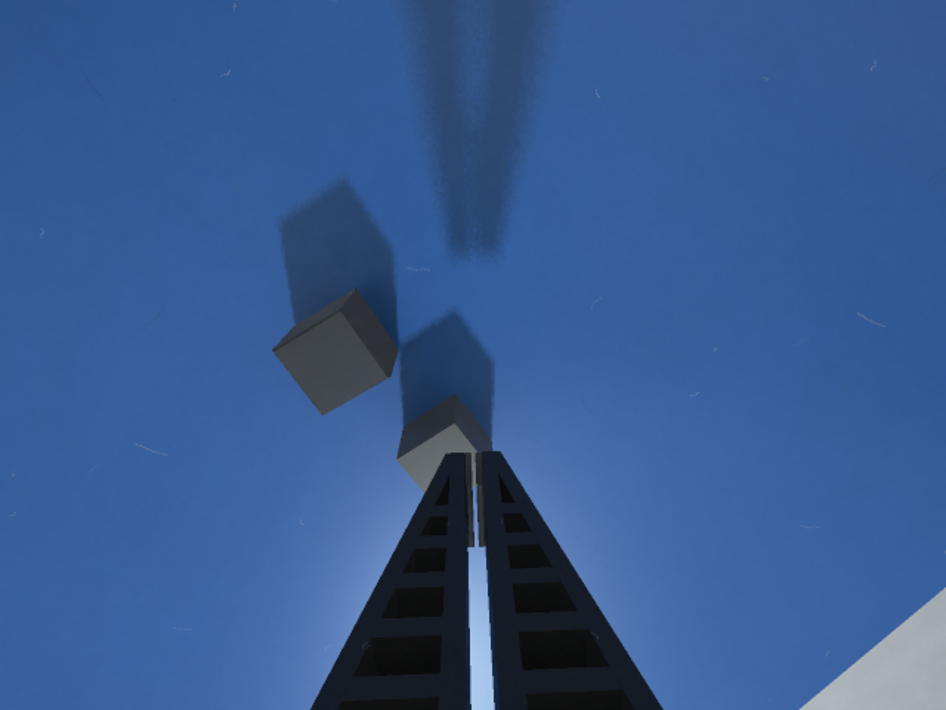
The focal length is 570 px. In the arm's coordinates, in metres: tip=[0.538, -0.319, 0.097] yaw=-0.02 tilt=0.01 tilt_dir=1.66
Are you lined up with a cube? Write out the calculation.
Cube: at (441, 438)
Spot straight below the gripper: (471, 408)
Error right in the picture ≈ -0.009 m
Error up in the picture ≈ 0.001 m
Picture right, in the arm's axes = (cos(yaw), sin(yaw)) = (cos(-0.02), sin(-0.02)) = (1.000, -0.020)
Picture up, in the arm's axes = (-sin(yaw), cos(yaw)) = (0.020, 1.000)
Move = error right × picture right + error up × picture up = -0.009 × (1.000, -0.020) + 0.001 × (0.020, 1.000) = (-0.009, 0.001) m
Target = tip + move = (0.538, -0.319) + (-0.009, 0.001) = (0.529, -0.318) m
Distance to move = √((-0.009)² + 0.001²) = 0.009 m
Lined up (within 0.02 m)? 0.009 < 0.02, so yes
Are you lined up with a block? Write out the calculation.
Block: at (337, 352)
Spot straight below the gripper: (471, 408)
Error right in the picture ≈ -0.036 m
Error up in the picture ≈ 0.029 m
Picture right, in the arm's axes = (cos(yaw), sin(yaw)) = (cos(-0.02), sin(-0.02)) = (1.000, -0.020)
Picture up, in the arm's axes = (-sin(yaw), cos(yaw)) = (0.020, 1.000)
Move = error right × picture right + error up × picture up = -0.036 × (1.000, -0.020) + 0.029 × (0.020, 1.000) = (-0.035, 0.030) m
Target = tip + move = (0.538, -0.319) + (-0.035, 0.030) = (0.503, -0.289) m
Distance to move = √((-0.035)² + 0.030²) = 0.046 m
Lined up (within 0.02 m)? 0.046 ≥ 0.02, so no
